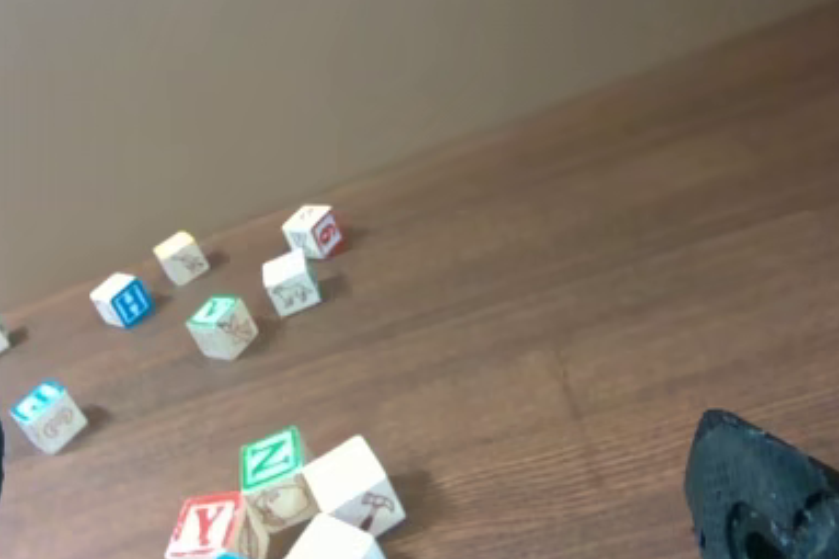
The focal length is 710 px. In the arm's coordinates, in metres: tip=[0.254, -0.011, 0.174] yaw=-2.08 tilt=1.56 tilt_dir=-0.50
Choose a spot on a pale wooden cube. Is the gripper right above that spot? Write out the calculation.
Pale wooden cube: pixel (349, 487)
Where the gripper would land: below the image
Offset right in the image: about -0.060 m
Offset up in the image: about 0.144 m
Image right, in the arm's axes = (cos(yaw), sin(yaw)) = (cos(-2.08), sin(-2.08)) = (-0.487, -0.873)
Image up, in the arm's axes = (-sin(yaw), cos(yaw)) = (0.873, -0.487)
Move = offset right * image right + offset up * image up = -0.060 * (-0.487, -0.873) + 0.144 * (0.873, -0.487) = (0.155, -0.018) m
Target = tip + move = (0.254, -0.011) + (0.155, -0.018) = (0.409, -0.029) m
Length of the move = sqrt(0.155^2 + (-0.018)^2) = 0.156 m
Lined up (within 0.02 m)? 0.156 >= 0.02, so no
